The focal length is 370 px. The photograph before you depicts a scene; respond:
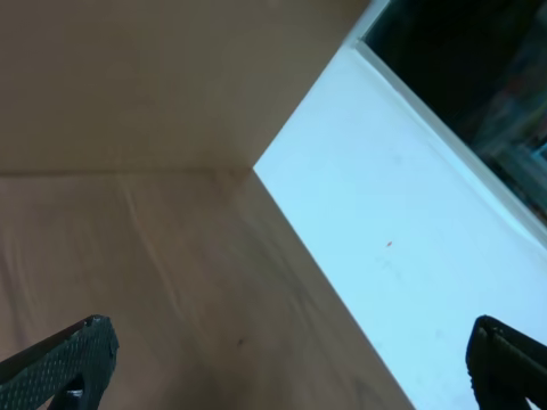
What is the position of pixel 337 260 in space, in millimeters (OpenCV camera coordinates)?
(135, 116, 773)

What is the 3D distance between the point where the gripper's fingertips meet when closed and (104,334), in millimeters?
45

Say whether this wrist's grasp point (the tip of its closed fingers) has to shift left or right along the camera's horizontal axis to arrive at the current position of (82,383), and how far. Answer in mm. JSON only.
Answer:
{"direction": "left", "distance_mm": 46}

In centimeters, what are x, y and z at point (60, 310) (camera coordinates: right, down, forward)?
(-26.8, 13.3, 47.2)

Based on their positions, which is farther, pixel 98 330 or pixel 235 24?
pixel 235 24

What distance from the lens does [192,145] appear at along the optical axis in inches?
28.74

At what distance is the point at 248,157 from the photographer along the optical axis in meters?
0.87

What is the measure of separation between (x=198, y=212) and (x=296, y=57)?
13.57 inches

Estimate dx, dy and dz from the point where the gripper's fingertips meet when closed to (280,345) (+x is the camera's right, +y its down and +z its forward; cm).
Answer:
(1.1, 20.1, 52.2)

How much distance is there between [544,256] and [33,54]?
28.87 inches

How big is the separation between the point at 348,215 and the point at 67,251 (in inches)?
19.40

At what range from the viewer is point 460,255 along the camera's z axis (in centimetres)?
60.3

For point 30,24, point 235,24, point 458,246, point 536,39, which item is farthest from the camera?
point 536,39

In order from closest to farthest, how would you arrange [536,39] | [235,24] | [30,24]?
[30,24], [235,24], [536,39]

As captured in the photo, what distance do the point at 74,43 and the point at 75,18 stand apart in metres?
0.03

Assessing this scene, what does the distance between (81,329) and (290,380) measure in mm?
560

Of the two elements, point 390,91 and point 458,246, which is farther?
point 390,91

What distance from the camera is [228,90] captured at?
66.3 centimetres

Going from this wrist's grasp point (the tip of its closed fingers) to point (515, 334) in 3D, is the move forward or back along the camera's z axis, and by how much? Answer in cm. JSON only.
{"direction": "back", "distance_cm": 2.0}

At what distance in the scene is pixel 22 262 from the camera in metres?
0.48

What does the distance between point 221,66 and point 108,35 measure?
7.27 inches

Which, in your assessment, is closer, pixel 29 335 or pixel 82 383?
pixel 82 383

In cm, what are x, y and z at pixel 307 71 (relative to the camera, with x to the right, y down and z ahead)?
(6.7, -26.4, 72.9)

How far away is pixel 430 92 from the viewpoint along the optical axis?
2.616ft

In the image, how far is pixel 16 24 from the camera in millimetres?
414

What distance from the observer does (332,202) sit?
2.516 feet

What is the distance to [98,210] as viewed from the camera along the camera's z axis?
59.9 centimetres
